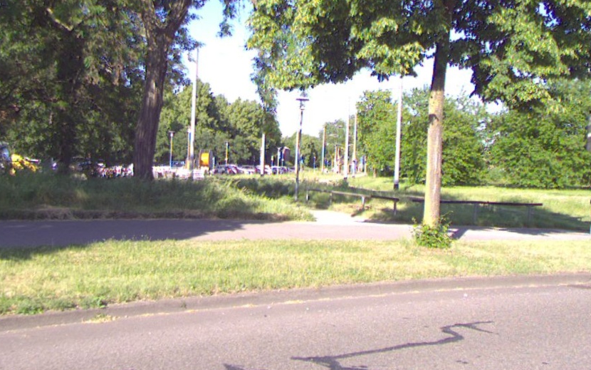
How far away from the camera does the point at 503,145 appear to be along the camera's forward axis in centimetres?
6021

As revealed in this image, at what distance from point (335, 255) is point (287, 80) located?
12.4ft

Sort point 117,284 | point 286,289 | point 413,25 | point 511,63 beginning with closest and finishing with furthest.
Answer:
point 117,284, point 286,289, point 413,25, point 511,63

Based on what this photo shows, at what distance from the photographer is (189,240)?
12642mm

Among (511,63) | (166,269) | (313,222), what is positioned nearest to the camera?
(166,269)

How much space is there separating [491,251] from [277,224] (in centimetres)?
541

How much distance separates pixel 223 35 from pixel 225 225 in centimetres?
676

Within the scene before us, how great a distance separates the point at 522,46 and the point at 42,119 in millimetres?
22568

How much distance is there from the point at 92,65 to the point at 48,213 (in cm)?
1114

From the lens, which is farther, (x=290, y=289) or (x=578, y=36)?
(x=578, y=36)

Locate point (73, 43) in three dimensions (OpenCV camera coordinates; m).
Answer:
(-8.72, -5.36, 26.87)

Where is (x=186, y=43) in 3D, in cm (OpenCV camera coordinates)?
(-434, -536, 2745)

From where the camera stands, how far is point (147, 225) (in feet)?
49.1

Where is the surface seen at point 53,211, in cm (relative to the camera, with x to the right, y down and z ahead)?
(-555, 58, 1564)

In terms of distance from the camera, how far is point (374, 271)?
10247 mm

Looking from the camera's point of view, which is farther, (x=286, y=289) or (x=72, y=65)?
(x=72, y=65)

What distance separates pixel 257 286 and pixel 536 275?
16.0 feet

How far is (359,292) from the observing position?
9176 mm

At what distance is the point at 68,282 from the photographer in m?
8.03

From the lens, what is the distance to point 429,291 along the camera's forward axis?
9.61 m

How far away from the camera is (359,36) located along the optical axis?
1385 centimetres

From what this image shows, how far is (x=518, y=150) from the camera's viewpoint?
2340 inches

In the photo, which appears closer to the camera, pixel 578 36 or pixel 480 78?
pixel 578 36
